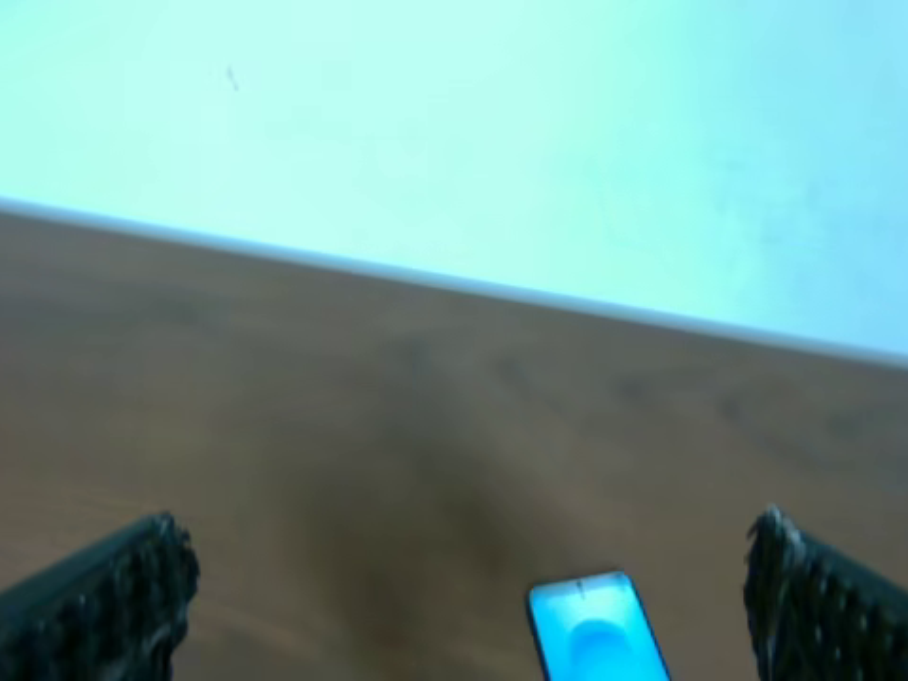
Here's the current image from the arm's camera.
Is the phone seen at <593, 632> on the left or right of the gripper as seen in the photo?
right
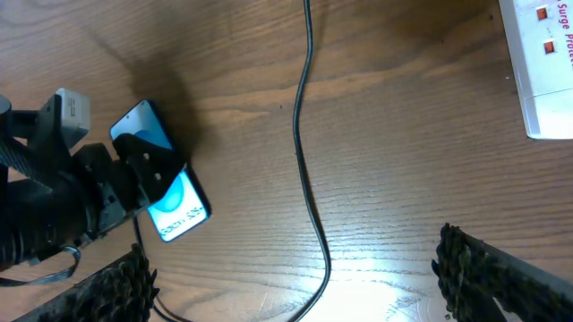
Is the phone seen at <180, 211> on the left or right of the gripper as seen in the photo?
left
